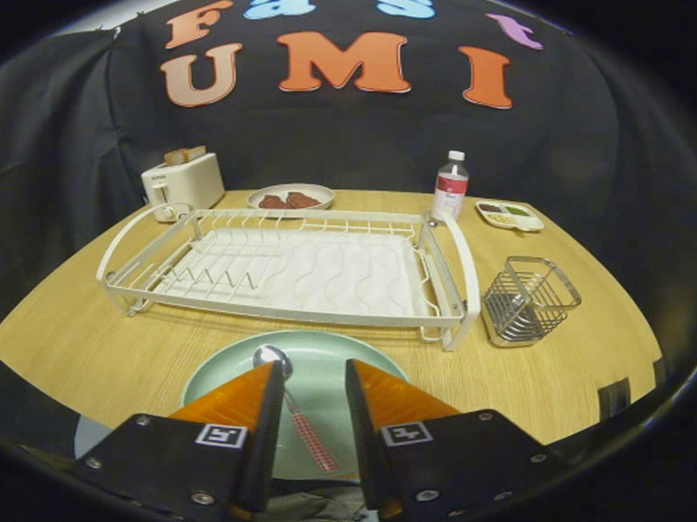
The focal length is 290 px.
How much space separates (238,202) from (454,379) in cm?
65.2

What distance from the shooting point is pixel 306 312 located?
28.7 cm

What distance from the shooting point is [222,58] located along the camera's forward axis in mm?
559

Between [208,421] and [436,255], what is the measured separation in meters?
0.340

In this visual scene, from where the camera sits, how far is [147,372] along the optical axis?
0.243m

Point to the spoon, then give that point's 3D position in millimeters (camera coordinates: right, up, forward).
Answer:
(298, 417), at (-38, -156, 216)

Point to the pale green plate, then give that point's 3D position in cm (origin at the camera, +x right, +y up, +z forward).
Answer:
(332, 359), at (-1.3, -11.4, 27.8)

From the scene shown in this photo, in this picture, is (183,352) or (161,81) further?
(161,81)

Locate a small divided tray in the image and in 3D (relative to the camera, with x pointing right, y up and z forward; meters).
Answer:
[509,214], at (0.404, 0.131, 0.635)

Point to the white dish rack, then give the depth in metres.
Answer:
(297,272), 0.426 metres

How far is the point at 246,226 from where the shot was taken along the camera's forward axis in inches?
22.24

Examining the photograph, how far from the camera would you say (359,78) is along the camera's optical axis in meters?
0.609

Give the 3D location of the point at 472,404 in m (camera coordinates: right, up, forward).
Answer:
(0.134, -0.165, 0.246)

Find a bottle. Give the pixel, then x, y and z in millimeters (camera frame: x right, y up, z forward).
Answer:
(450, 185), at (201, 165, 525)

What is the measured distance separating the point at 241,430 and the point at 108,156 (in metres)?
1.100

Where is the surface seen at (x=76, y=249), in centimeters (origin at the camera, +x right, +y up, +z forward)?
(-94.0, 5.2, 68.8)

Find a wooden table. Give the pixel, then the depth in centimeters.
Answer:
(100, 352), 24.9 centimeters

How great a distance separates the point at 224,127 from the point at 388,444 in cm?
89.8

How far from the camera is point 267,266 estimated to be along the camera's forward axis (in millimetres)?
436

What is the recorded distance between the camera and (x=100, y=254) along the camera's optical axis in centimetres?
45.4

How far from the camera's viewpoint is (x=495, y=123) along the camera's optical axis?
648 mm

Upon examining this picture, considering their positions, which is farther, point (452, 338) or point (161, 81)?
point (161, 81)

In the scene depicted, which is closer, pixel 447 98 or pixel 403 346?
pixel 403 346
